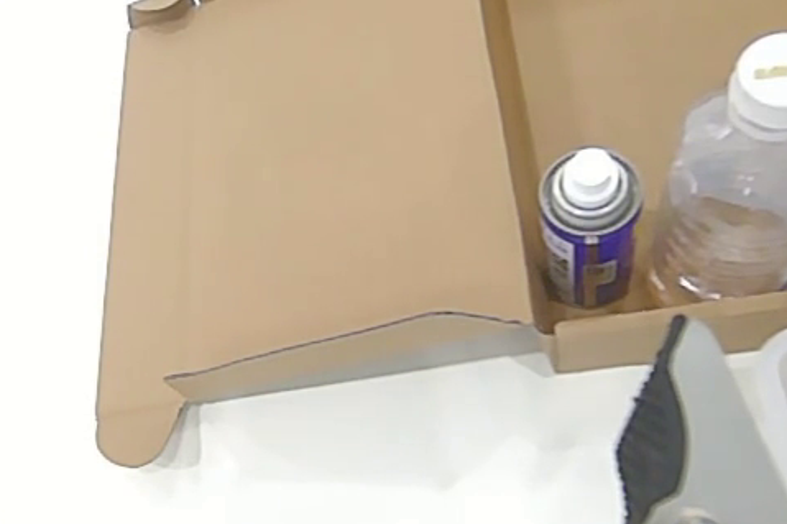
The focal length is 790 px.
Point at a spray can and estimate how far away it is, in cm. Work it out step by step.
Location: (590, 197)
Opposite edges: (543, 228), (636, 228)
Size in the image = 636 - 543 = 93 px
Actual size ~ 4.1 cm
Distance = focal length * actual size / size in the image = 790 * 4.1 / 93 = 34.8 cm
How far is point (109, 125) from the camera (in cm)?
58.0
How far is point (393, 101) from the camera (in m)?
0.45
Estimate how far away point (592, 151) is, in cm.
34.3
